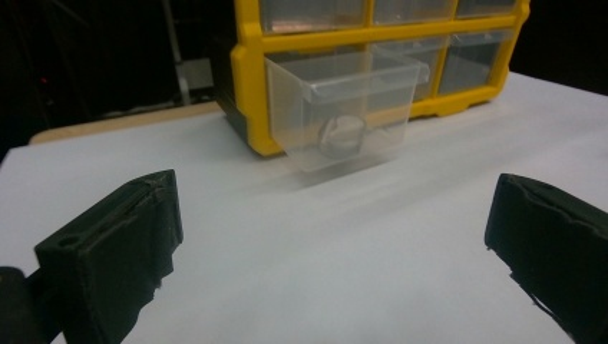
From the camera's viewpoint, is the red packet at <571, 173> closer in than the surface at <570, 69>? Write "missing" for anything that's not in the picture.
missing
Locate any drawer and estimate the distance from the camera (meters). Write "missing" for anything that's not in the picture.
<343, 108>, 0.249 m
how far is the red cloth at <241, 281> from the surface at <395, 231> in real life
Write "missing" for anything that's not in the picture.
missing
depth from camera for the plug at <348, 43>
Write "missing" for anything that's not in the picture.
missing
